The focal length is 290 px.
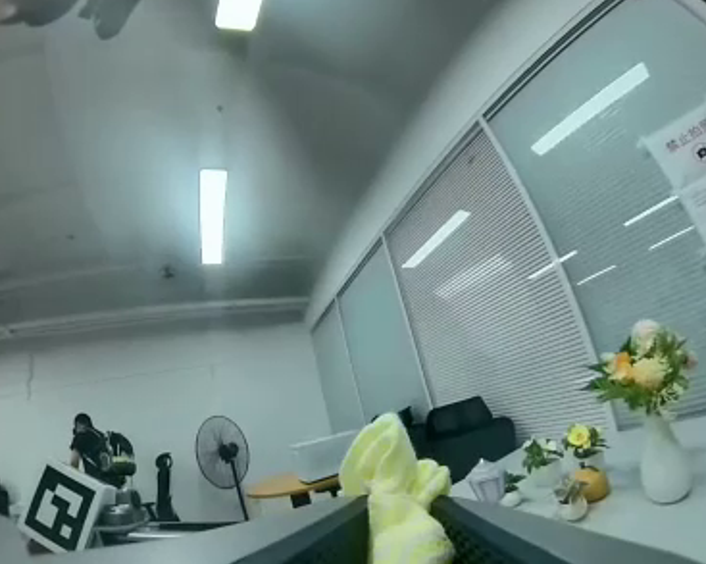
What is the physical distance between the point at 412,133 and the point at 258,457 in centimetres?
372.6

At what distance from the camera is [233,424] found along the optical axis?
3.077 meters

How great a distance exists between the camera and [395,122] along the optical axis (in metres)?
2.304

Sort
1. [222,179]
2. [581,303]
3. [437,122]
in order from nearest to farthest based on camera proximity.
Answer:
[581,303] → [437,122] → [222,179]

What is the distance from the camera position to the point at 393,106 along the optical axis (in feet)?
7.628

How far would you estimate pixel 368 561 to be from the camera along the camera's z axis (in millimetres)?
72

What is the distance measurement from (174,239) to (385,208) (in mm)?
2197

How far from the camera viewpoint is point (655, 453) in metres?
0.300

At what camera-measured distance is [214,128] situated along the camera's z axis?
226.5cm

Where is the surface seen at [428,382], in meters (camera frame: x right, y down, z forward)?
(0.500, 0.665, 1.815)

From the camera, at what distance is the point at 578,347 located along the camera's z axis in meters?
0.946

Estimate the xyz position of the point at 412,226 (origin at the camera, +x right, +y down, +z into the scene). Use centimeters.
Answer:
(41.2, -40.4, 206.0)

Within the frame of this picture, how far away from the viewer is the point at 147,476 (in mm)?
2576

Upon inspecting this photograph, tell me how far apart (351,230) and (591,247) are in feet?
7.338

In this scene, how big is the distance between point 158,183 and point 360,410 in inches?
113.05

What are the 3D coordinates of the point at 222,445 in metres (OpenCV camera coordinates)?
(-1.544, 1.748, 2.841)

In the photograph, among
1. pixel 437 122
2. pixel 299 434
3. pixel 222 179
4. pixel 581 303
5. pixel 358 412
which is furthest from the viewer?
pixel 299 434

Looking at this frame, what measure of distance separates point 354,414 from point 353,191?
2.289 m

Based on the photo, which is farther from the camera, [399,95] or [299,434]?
[299,434]

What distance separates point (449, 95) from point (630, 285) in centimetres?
156.7

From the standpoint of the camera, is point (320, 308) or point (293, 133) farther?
point (320, 308)

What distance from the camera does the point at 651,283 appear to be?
0.720 meters
